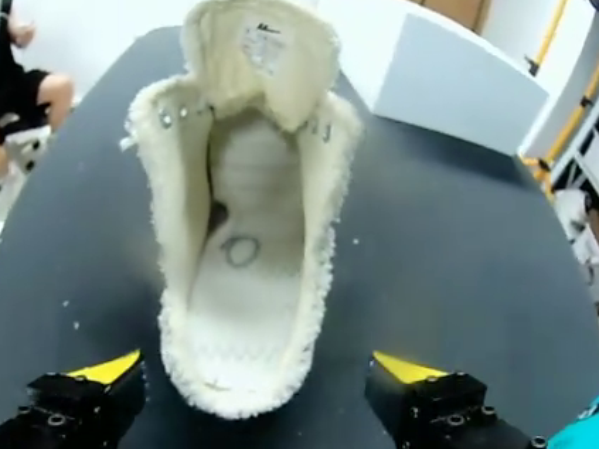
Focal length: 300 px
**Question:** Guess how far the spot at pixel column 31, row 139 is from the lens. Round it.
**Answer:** Approximately 120 centimeters.

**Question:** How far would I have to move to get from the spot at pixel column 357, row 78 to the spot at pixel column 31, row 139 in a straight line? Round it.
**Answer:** Approximately 185 centimeters.

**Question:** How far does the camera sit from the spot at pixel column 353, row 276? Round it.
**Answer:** Approximately 20 centimeters.

